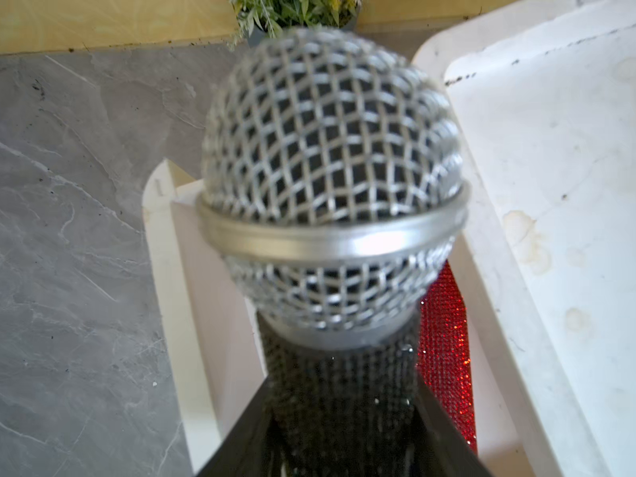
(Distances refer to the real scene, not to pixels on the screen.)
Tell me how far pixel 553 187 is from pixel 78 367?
46.0 centimetres

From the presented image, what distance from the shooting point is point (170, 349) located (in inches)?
4.82

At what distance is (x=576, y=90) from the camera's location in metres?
0.117

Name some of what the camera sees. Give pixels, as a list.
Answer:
- silver-mesh-headed microphone (331, 164)

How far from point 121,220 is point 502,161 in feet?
1.336

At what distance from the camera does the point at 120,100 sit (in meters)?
0.382

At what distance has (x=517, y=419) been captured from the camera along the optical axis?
10.2 cm

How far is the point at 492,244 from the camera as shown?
100 millimetres

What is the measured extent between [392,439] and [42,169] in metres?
0.487

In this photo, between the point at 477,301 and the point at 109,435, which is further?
the point at 109,435

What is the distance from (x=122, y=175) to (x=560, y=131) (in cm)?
44.3

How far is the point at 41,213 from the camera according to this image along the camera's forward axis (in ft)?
1.166

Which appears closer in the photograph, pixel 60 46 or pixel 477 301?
pixel 477 301

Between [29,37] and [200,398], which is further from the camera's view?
[29,37]

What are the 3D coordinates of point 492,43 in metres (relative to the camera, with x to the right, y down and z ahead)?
(0.075, -0.079, 0.106)

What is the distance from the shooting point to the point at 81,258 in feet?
1.139

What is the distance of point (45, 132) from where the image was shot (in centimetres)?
37.2

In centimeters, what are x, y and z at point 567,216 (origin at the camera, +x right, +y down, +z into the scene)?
(11.2, -0.9, 11.0)
